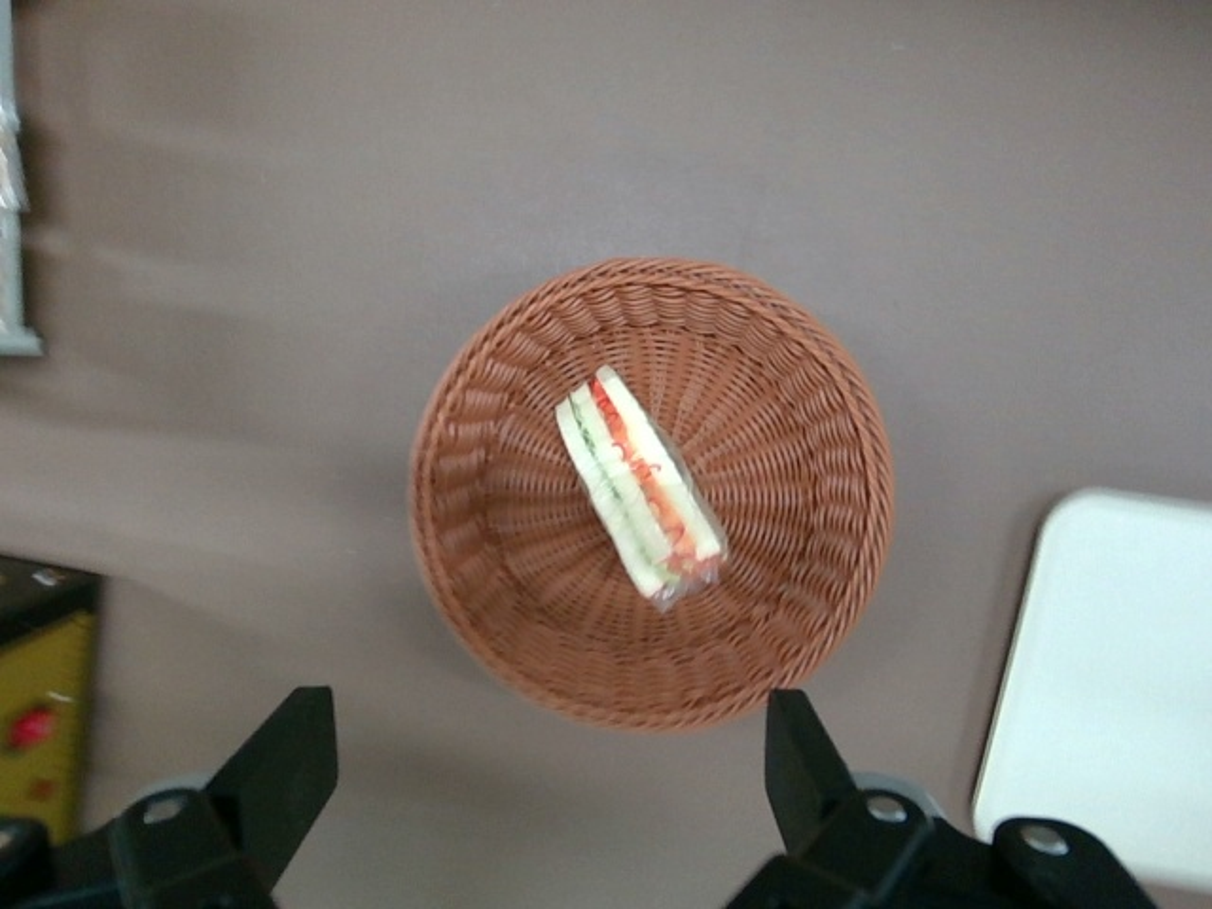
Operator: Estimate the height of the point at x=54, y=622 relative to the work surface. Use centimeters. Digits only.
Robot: 4.9
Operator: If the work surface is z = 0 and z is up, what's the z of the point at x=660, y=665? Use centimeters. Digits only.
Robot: 2.2
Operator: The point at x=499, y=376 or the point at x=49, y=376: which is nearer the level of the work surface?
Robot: point at x=49, y=376
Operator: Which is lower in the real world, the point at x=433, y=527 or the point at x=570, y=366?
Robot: point at x=570, y=366
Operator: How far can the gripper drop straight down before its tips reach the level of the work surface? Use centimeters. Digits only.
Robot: 34.1
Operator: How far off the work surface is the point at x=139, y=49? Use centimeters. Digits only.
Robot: 0.0
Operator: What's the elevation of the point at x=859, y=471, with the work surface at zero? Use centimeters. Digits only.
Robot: 5.1
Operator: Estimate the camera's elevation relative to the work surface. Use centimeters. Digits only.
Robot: 49.6
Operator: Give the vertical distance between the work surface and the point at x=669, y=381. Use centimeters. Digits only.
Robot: 2.0
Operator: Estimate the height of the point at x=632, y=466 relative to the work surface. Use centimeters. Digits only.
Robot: 8.9
